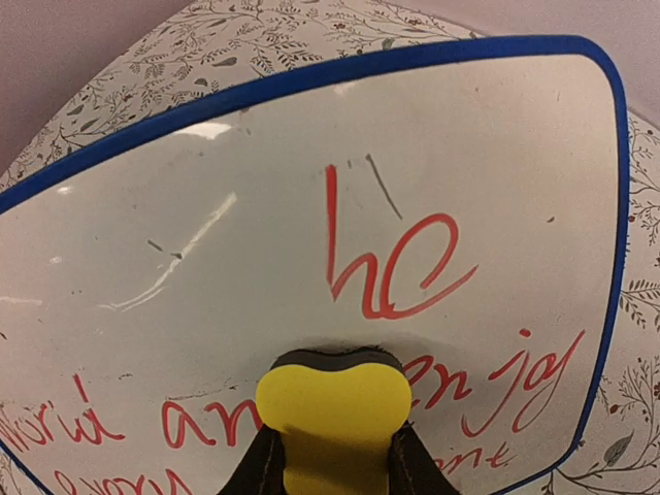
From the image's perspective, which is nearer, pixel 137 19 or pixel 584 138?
pixel 584 138

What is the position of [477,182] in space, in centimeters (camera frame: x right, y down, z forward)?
(3.8, -1.7, 8.6)

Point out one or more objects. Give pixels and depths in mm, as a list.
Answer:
- small yellow eraser block (332,407): 79 mm

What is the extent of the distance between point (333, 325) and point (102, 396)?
8.7cm

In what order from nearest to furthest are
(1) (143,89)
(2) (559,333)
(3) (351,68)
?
1. (3) (351,68)
2. (2) (559,333)
3. (1) (143,89)

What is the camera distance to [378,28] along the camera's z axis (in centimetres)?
36.4

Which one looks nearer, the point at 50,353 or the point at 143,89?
the point at 50,353

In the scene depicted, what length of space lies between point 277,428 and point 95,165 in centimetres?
8.1

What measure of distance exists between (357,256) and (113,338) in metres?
0.078

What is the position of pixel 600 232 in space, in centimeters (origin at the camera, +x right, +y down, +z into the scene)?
(9.0, -0.4, 9.4)

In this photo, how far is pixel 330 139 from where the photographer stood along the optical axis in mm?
79

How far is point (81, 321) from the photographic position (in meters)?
0.088

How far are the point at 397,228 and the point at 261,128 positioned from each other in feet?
0.136

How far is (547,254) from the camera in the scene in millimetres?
95

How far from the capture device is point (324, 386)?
79 mm

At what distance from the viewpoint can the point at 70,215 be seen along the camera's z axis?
7.7cm

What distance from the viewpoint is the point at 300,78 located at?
7.4 centimetres

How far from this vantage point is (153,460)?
0.365ft
